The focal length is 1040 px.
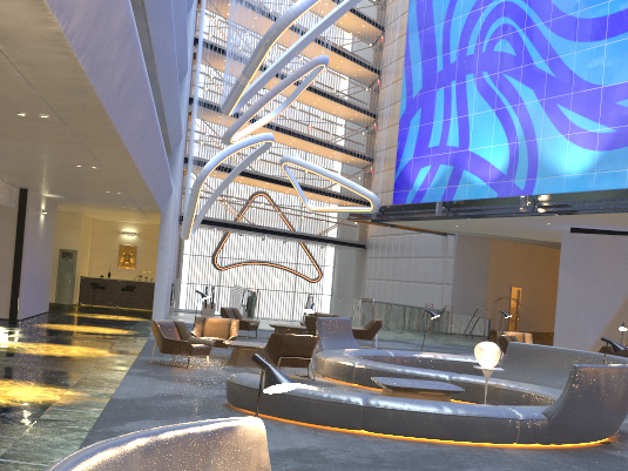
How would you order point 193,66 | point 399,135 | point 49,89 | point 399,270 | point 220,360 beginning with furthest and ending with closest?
point 399,270, point 193,66, point 399,135, point 220,360, point 49,89

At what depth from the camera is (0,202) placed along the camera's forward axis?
80.6ft

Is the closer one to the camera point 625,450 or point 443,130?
point 625,450

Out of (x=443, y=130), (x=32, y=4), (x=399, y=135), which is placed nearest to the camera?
(x=32, y=4)

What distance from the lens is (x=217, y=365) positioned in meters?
18.6

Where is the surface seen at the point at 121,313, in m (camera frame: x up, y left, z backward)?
(-2.66, 6.62, -35.35)

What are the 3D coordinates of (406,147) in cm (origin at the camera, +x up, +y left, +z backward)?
(353, -370, -4238)

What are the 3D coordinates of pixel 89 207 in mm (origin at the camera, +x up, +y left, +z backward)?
(929, 7374, -33850)

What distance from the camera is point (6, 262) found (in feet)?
87.0

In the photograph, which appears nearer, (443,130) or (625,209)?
(625,209)

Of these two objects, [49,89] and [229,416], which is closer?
[49,89]

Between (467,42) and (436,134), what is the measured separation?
12.0 ft

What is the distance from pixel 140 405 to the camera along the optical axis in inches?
489

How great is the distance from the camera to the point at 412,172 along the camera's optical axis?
41.7 m

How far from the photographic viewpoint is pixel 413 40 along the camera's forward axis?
42695 mm

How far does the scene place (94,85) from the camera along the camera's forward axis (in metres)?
10.5

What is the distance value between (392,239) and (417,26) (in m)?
16.9

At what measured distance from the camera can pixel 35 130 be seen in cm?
1440

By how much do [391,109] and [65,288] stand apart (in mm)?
26761

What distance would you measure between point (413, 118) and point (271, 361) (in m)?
26.0

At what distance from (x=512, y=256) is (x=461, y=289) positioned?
3.63m

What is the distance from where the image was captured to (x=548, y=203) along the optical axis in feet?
101

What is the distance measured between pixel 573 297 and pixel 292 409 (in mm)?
24567
